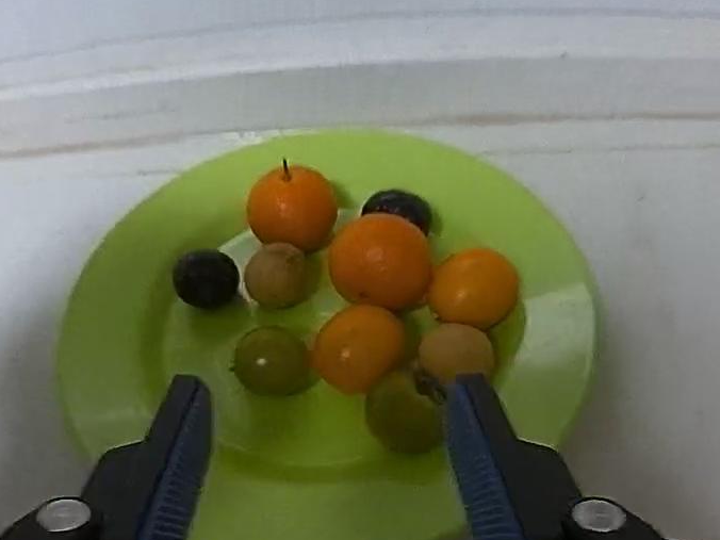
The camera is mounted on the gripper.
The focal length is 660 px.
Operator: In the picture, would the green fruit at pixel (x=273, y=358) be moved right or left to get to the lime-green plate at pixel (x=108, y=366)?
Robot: left
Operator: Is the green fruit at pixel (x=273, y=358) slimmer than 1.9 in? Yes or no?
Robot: yes
